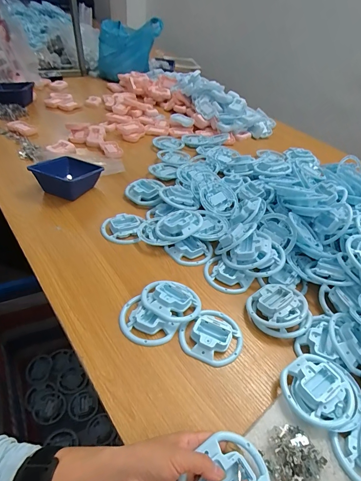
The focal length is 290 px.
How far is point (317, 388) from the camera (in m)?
0.403
